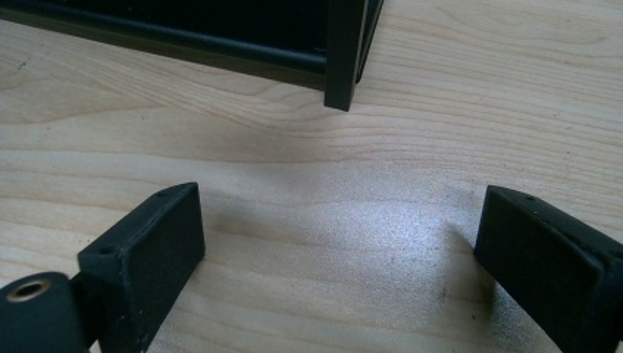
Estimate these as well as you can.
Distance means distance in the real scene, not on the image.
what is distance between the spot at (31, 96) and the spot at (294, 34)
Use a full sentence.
As the crow flies, the spot at (31, 96) to the spot at (294, 34) is 13.7 centimeters.
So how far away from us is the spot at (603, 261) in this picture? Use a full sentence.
In camera coordinates, the spot at (603, 261) has a depth of 5.9 centimeters.
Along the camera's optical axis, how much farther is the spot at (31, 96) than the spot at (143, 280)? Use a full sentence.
The front-to-back separation from the spot at (143, 280) back to the spot at (31, 96) is 9.6 centimeters.
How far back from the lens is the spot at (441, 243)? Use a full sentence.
Judging by eye, the spot at (441, 243) is 12.9 centimeters from the camera.
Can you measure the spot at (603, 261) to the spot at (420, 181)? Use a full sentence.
The vector from the spot at (603, 261) to the spot at (420, 181) has a length of 8.2 centimeters.
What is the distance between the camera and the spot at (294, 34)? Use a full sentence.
The distance from the camera to the spot at (294, 34) is 14.8 centimeters.
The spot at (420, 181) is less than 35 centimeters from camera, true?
Yes.
